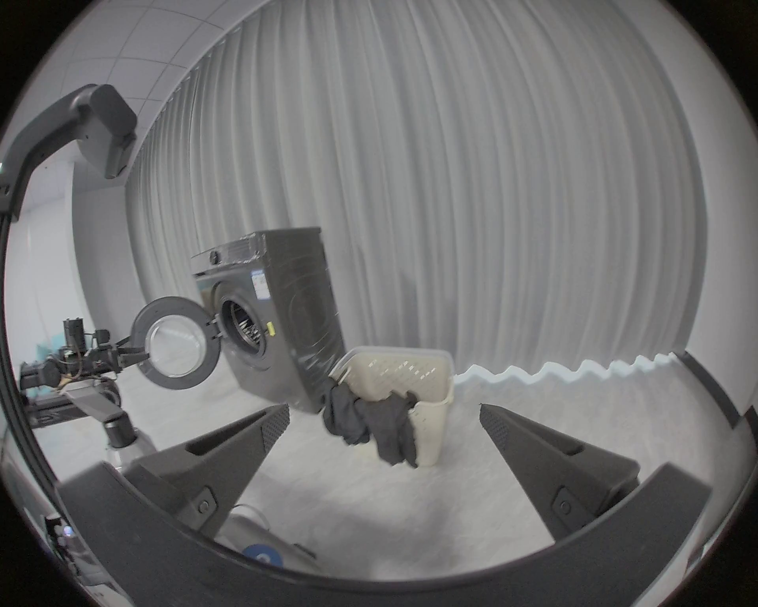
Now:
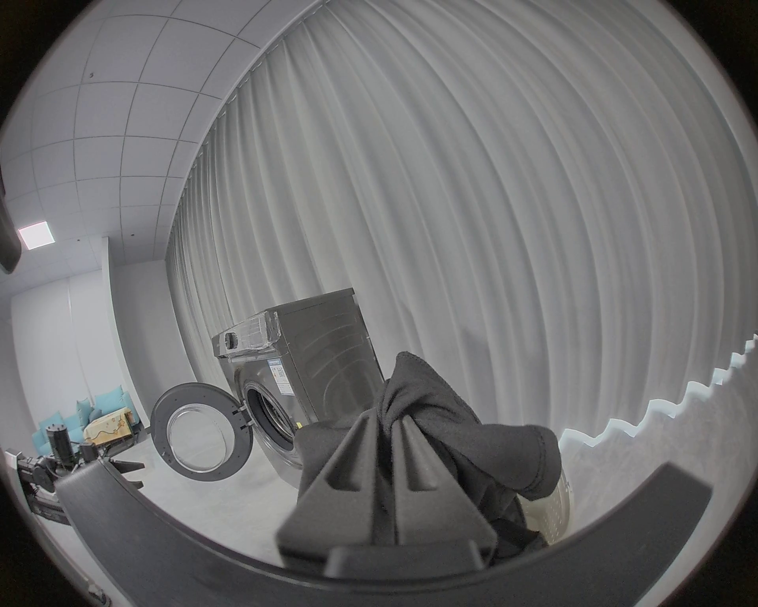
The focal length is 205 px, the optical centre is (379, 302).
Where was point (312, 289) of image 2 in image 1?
[283, 224]
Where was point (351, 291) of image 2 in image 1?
[318, 229]
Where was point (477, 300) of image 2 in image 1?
[413, 250]
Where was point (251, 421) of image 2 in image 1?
[221, 333]
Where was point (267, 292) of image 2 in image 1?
[239, 223]
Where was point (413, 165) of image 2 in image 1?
[388, 138]
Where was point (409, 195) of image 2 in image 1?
[379, 161]
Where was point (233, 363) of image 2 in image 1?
[213, 278]
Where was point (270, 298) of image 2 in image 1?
[241, 228]
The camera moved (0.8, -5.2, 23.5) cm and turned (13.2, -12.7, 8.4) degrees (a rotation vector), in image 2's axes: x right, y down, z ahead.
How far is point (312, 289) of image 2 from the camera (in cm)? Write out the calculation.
Match in image 1: (283, 224)
Lens distortion: too large to triangulate
Depth by eye ≈ 108.0 cm
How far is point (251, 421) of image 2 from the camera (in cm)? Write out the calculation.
Match in image 1: (221, 333)
Lens distortion: too large to triangulate
Depth by eye ≈ 75.4 cm
